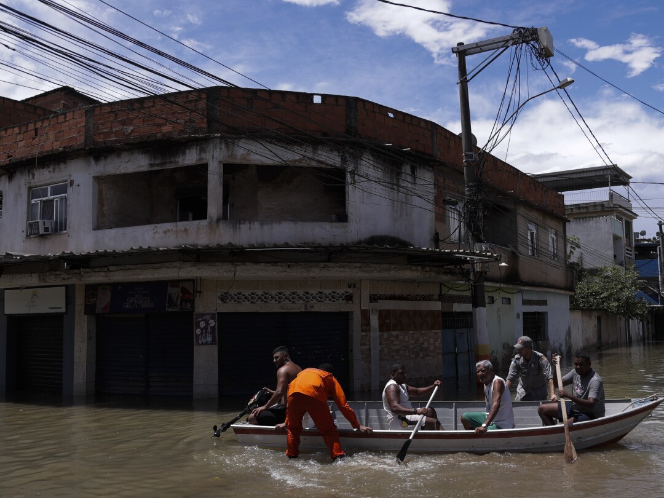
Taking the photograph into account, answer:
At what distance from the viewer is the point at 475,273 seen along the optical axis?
1535cm

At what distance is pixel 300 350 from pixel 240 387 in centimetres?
158

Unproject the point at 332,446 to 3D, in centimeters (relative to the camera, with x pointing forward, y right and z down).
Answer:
(904, 1, 263)

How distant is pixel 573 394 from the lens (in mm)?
9537

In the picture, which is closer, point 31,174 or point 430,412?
point 430,412

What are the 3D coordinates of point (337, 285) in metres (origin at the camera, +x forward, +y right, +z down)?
(16.00, 0.13, 0.86)

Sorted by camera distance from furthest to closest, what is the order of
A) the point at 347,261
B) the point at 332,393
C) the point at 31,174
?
1. the point at 31,174
2. the point at 347,261
3. the point at 332,393

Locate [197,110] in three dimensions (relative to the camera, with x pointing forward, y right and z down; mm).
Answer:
(15357, -3010, -3090)

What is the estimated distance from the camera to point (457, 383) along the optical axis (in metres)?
18.4

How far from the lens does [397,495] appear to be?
7.50 metres

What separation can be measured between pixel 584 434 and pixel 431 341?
885cm

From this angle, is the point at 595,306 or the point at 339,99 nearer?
the point at 339,99

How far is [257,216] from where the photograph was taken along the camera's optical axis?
651 inches

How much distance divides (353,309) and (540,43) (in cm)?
745

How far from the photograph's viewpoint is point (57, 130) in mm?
17060

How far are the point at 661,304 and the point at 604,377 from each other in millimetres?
28054

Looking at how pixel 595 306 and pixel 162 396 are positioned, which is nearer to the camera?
pixel 162 396

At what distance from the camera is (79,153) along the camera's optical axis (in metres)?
16.6

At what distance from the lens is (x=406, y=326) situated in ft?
55.6

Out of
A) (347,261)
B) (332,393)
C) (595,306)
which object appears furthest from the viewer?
(595,306)

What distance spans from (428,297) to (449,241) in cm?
184

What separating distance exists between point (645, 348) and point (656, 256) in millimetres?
20653

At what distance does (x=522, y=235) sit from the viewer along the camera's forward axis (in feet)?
77.6
